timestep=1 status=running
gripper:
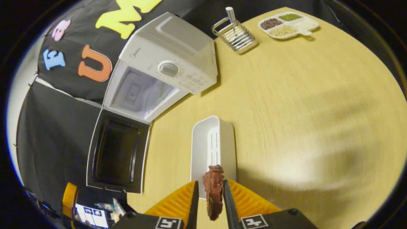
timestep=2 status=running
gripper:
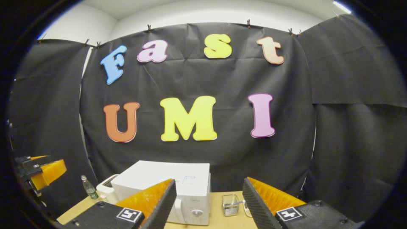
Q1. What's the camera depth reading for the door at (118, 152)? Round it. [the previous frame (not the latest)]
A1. 43 cm

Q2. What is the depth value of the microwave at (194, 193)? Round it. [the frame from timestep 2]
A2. 39 cm

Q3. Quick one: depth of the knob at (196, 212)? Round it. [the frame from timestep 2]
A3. 38 cm

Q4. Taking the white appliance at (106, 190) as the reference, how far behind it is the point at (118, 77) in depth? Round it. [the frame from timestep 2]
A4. 45 cm

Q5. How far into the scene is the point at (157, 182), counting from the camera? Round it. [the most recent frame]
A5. 47 cm

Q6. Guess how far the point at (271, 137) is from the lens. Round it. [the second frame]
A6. 83 cm

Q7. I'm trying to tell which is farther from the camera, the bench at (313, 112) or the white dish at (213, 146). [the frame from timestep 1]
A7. the white dish

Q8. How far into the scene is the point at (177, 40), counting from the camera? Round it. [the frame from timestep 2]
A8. 91 cm

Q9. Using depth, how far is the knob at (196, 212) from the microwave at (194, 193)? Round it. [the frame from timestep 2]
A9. 11 cm

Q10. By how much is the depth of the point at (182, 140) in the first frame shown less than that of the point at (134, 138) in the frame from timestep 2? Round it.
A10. 50 cm

